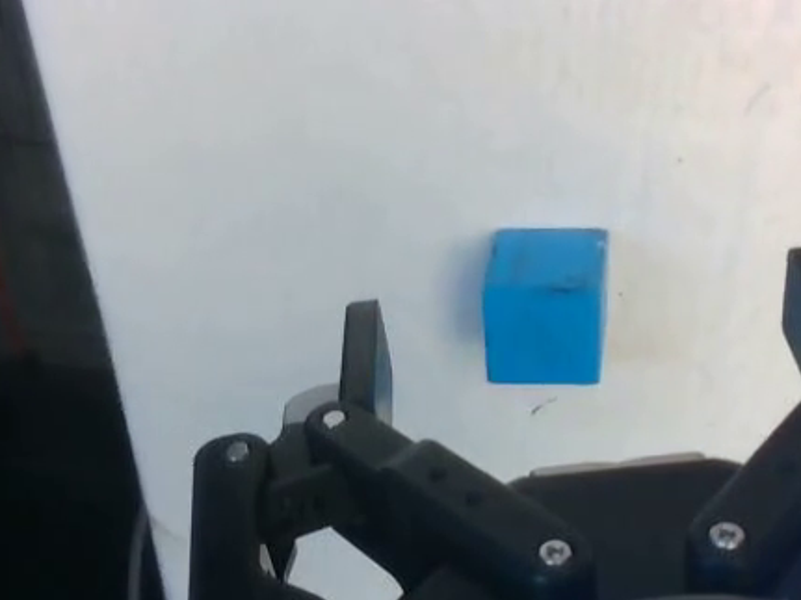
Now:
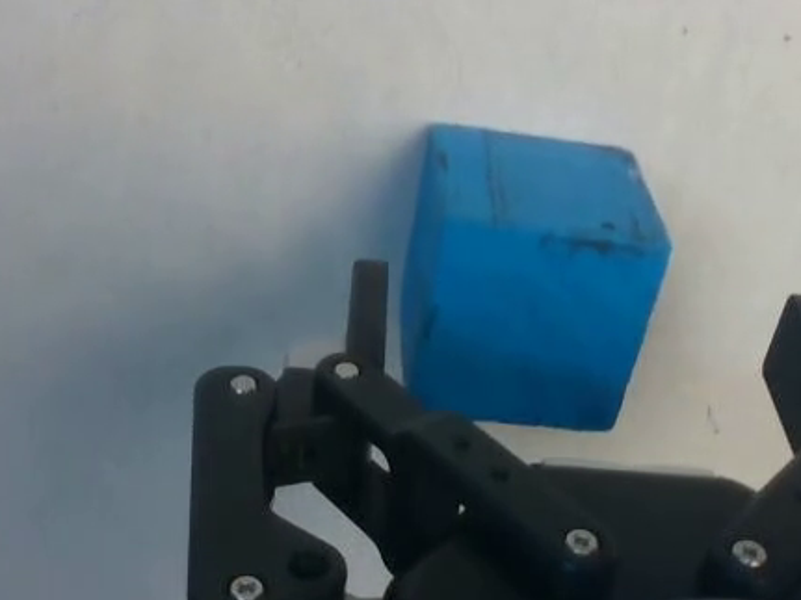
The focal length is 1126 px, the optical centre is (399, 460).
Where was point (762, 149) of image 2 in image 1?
[685, 218]
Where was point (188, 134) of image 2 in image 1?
[378, 250]
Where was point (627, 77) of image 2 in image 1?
[596, 192]
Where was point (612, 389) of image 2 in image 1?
[590, 361]
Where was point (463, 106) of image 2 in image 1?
[513, 218]
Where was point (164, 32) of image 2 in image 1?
[359, 204]
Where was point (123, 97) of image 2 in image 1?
[345, 236]
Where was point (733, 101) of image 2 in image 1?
[659, 196]
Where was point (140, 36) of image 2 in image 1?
[348, 207]
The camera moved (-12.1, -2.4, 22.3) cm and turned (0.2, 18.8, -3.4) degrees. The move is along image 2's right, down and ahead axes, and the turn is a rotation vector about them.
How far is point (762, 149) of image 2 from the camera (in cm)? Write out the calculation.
Match in image 1: (685, 218)
Lens distortion: small
With the camera's turn undone = (685, 218) rotated by (-0.2, -18.8, 3.4) degrees = (323, 235)
Shift in x = 323 - 762 = -439 px
Pixels from centre = 323 - 399 = -76 px
Depth = (focal length * move right - pixels from centre * move ahead) / shift = (1126 * (-12.1) - (-76) * 22.3) / (-439) = (-13624.6 - (-1694.8)) / (-439) = -11929.8 / (-439) = 27.2 cm
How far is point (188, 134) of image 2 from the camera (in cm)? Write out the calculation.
Match in image 1: (378, 250)
Lens distortion: small
With the camera's turn undone = (378, 250) rotated by (-0.2, -18.8, 3.4) degrees = (6, 229)
Shift in x = 6 - 188 = -182 px
Pixels from centre = 6 - 399 = -393 px
Depth = (focal length * move right - pixels from centre * move ahead) / shift = (1126 * (-12.1) - (-393) * 22.3) / (-182) = (-13624.6 - (-8763.9)) / (-182) = -4860.7 / (-182) = 26.7 cm
